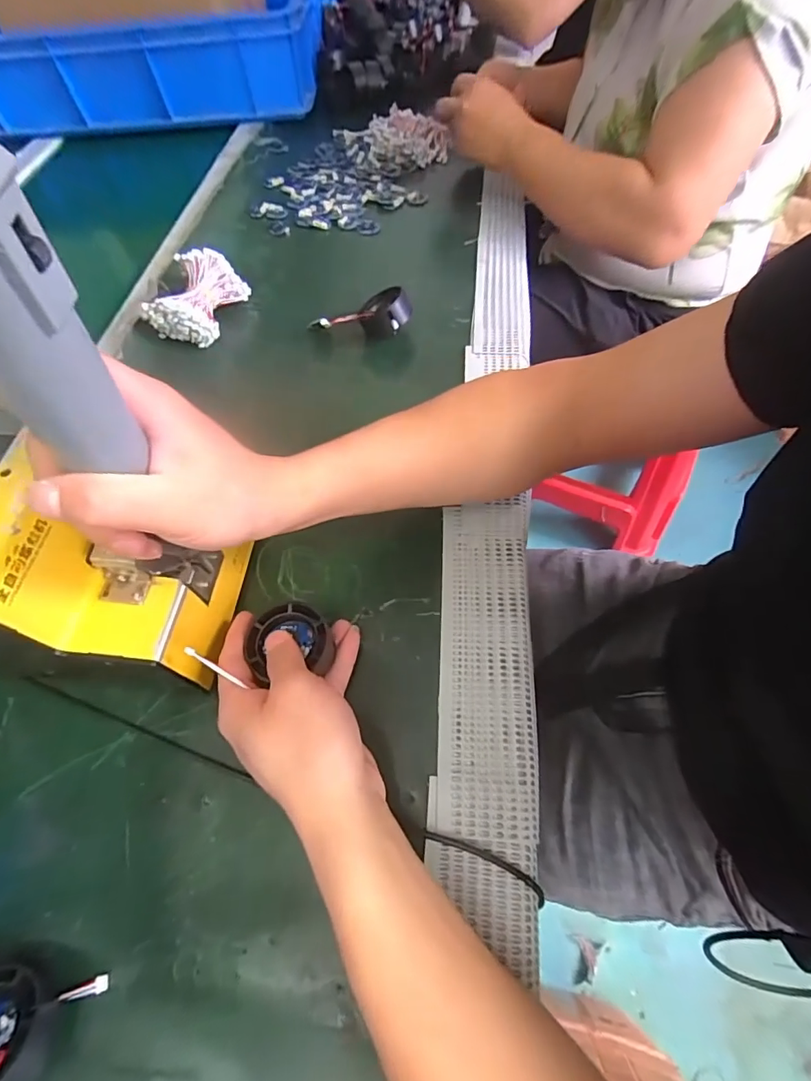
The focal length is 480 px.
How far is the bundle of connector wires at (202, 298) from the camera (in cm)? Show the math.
Endpoints: (223, 254), (159, 337)
True size ≈ 11.1 cm
Size in pixels = sqrt((223 - 159)^2 + (337 - 254)^2) = 105 px
Depth = focal length * true size / size in pixels = 480 * 11.1 / 105 = 50.7 cm
